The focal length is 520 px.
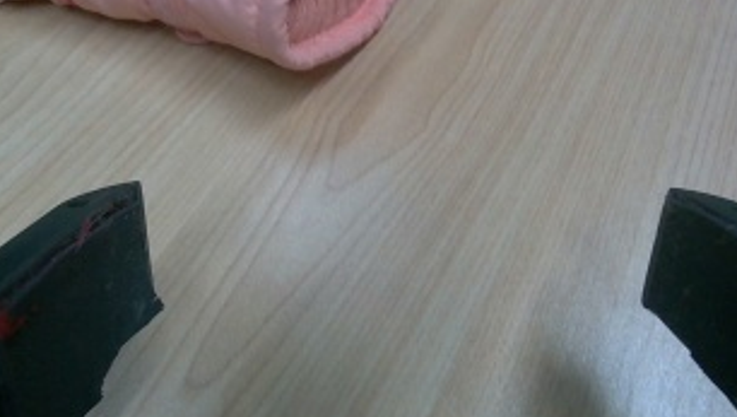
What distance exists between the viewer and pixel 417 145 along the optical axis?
0.147 meters

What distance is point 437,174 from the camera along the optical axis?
141 millimetres

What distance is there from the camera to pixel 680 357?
0.369 feet

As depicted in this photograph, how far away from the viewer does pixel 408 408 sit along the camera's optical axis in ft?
0.358

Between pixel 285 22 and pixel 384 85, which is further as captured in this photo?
pixel 384 85

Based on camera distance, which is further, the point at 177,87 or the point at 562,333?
the point at 177,87

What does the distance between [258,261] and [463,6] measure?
11.5cm

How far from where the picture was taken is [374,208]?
5.38 inches

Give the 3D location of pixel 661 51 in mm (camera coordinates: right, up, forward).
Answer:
(91, 49, 163)

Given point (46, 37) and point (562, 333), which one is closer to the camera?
point (562, 333)

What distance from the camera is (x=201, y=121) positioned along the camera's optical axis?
0.157 metres

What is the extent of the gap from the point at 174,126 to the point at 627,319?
132 millimetres

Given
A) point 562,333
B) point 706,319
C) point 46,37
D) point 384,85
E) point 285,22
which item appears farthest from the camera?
point 46,37

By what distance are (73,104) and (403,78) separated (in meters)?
0.106

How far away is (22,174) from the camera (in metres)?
0.149

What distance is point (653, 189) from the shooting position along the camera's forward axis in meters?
0.136

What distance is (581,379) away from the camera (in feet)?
0.364

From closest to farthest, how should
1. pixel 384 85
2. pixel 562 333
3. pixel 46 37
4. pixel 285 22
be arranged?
pixel 562 333 < pixel 285 22 < pixel 384 85 < pixel 46 37

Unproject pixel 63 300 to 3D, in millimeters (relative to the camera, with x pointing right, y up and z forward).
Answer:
(-39, -12, 66)

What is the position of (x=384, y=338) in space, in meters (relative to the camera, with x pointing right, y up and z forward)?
(0.003, -0.029, 0.118)

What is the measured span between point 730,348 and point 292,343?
0.265ft

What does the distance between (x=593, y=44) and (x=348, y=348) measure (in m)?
0.123
